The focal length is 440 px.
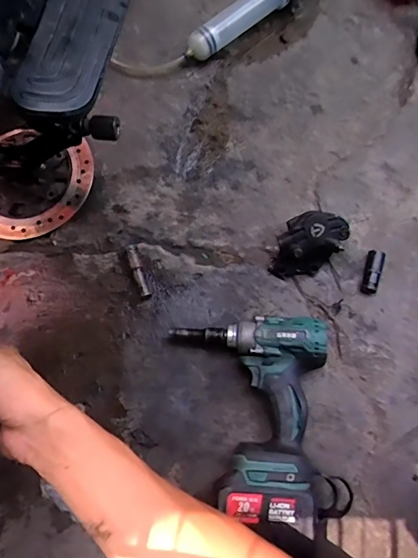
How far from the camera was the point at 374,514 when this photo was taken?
0.53m

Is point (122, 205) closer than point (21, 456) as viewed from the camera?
No

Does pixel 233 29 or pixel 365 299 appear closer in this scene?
pixel 365 299

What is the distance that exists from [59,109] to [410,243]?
489 mm

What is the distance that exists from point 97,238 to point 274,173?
288 mm

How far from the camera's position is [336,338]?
1.964ft

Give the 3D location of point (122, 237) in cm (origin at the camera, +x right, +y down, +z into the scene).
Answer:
(-13.1, -6.3, 65.9)

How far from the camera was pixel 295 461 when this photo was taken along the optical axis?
0.49 meters

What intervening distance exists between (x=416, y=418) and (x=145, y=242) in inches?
17.30

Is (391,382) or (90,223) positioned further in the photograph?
(90,223)

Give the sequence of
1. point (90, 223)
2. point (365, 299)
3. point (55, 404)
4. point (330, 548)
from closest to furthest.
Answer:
point (55, 404) < point (330, 548) < point (365, 299) < point (90, 223)

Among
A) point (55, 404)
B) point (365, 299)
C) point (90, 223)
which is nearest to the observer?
point (55, 404)

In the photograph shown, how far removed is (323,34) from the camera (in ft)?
2.41

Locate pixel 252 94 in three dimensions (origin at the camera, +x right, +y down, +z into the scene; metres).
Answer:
(0.071, -0.299, 0.709)

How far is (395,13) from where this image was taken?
0.77 meters

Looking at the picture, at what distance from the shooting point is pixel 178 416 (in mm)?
582

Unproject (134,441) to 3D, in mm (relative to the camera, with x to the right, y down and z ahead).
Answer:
(-98, 212, 572)

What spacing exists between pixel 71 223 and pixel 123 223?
78 millimetres

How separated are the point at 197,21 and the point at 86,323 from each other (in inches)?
21.18

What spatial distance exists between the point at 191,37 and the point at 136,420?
594 millimetres

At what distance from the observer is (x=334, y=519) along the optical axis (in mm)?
532

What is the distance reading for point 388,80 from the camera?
67.1 centimetres

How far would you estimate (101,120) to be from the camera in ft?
1.74
